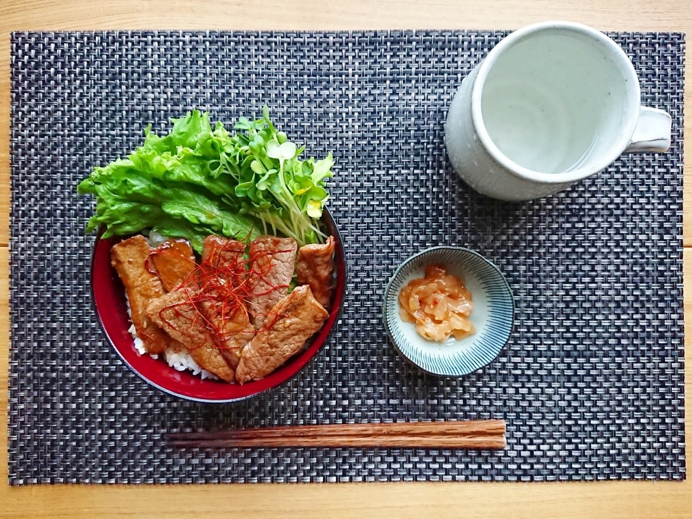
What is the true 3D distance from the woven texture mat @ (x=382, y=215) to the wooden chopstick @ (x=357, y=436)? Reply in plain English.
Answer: About 5.7 inches.
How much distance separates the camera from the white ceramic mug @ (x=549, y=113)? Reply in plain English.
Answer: The camera is 19.1 inches from the white ceramic mug @ (x=549, y=113).
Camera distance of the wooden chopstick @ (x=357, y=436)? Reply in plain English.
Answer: I'd say 19.6 inches.
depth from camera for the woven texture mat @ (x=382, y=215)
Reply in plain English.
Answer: Looks like 19.8 inches.
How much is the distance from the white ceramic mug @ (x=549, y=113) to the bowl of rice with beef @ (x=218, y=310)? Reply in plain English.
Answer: 9.4 inches or so.
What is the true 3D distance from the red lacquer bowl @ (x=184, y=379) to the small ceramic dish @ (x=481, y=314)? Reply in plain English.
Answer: Somewhere around 7.4 inches.
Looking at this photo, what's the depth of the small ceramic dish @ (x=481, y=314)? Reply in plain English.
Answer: Somewhere near 19.4 inches.
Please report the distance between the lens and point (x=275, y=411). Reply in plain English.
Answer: Depth: 19.7 inches.
